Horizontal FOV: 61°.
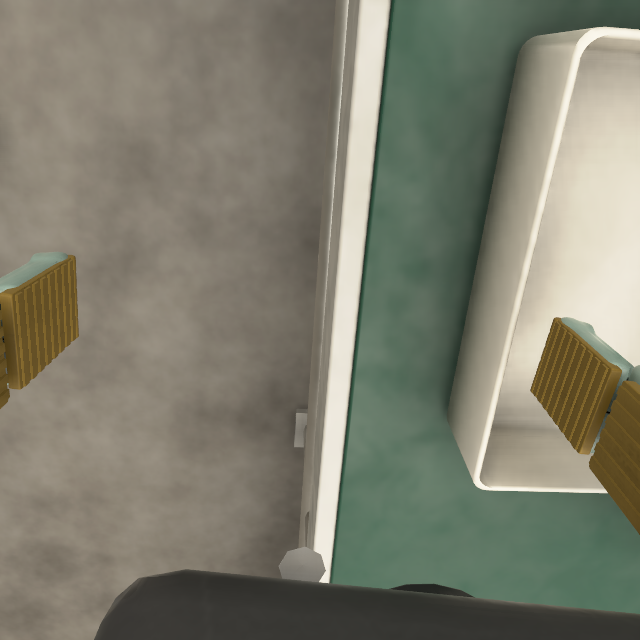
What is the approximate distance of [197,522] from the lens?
4.677ft

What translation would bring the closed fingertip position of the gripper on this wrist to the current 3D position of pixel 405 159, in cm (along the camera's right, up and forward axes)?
(3.7, 6.9, 1.9)

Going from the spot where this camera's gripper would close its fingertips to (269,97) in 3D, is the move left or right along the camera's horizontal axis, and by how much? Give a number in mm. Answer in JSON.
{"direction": "left", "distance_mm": 91}

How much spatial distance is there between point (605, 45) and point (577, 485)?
178mm

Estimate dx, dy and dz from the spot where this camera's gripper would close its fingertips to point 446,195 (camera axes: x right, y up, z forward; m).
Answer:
(0.056, 0.055, 0.026)

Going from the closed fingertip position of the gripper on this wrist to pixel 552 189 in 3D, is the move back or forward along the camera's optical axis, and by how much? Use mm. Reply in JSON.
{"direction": "forward", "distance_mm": 24}

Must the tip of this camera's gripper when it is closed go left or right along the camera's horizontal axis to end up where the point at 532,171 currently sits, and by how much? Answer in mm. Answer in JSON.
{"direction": "right", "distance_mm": 76}

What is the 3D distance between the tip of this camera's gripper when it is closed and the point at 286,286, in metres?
0.955

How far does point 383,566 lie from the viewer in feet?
1.064

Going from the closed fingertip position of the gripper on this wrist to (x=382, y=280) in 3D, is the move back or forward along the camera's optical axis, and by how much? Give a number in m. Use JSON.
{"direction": "forward", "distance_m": 0.041}

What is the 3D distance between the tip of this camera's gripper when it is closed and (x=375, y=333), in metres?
0.060

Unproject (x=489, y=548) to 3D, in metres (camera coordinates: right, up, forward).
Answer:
(0.101, -0.136, 0.321)

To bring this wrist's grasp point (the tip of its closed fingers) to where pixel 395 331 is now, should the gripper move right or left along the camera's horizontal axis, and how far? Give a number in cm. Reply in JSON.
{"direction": "right", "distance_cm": 3.8}

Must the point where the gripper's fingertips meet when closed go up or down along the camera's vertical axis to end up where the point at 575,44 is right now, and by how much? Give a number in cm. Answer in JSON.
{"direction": "up", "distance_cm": 8.6}

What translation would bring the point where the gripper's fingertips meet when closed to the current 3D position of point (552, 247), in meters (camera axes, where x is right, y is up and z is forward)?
(0.105, 0.034, 0.035)

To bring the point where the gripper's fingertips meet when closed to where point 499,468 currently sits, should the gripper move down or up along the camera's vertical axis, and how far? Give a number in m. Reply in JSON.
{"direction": "down", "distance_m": 0.066}

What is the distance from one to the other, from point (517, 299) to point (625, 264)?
0.271 ft

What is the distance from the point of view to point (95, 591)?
1519 millimetres

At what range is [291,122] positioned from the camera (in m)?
1.017

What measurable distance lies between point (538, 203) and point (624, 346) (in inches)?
4.73
